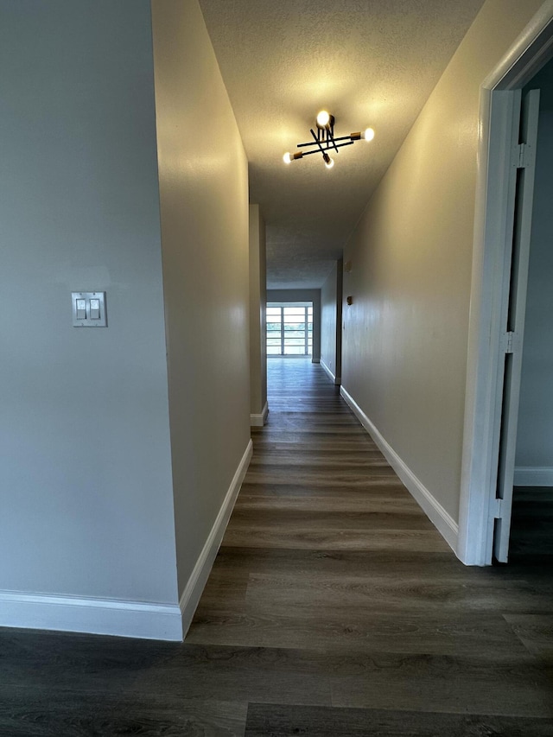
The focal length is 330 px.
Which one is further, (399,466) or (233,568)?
(399,466)

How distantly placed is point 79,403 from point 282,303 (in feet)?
35.4

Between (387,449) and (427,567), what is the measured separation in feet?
4.60

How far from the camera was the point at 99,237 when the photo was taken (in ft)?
3.62

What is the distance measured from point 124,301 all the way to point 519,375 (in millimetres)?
1733

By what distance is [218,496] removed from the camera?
6.05 feet

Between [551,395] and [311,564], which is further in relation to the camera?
[551,395]

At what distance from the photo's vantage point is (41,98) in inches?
42.2

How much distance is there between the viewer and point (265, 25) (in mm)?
1584

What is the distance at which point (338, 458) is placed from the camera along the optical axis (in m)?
3.11

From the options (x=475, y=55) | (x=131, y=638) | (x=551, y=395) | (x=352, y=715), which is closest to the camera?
(x=352, y=715)

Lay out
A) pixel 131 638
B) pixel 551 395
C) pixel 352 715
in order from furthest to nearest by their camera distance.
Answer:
pixel 551 395
pixel 131 638
pixel 352 715

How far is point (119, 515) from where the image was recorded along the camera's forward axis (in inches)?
48.4

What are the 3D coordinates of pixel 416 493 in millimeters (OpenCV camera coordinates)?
(974, 874, 2311)

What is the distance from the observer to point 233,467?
231cm

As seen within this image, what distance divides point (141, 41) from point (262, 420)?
11.6 feet

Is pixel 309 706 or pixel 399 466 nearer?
pixel 309 706

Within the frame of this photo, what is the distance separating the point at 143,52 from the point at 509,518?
7.89 ft

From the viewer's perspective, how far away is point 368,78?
76.4 inches

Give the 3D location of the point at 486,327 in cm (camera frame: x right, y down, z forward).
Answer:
(97, -19, 154)

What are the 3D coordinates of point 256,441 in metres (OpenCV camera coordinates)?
(-0.22, 0.78, 3.56)

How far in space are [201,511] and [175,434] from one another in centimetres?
53

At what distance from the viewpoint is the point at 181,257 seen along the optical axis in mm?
1261
